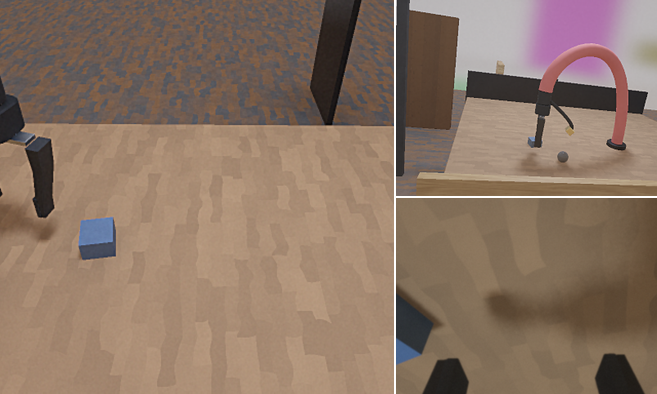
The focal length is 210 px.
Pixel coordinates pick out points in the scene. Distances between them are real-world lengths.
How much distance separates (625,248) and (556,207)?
0.173 feet

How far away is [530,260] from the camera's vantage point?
0.134 meters

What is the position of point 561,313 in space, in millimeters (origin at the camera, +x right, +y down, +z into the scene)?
(29, 14, 167)

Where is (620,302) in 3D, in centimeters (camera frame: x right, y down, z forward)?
(7.5, 0.5, 16.2)

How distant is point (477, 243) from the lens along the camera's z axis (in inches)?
4.91

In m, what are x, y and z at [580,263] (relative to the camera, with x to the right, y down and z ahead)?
(0.035, -0.021, 0.137)

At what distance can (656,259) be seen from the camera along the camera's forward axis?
137 millimetres

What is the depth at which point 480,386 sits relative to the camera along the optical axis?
23.9 cm

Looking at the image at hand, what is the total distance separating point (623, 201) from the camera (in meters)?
0.112

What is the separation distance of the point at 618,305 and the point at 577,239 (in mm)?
70

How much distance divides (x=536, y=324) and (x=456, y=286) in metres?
0.070

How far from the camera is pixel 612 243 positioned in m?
0.128

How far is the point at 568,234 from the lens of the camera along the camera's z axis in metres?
0.123

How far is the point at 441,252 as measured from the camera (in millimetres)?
128

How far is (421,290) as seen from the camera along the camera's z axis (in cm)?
14.6
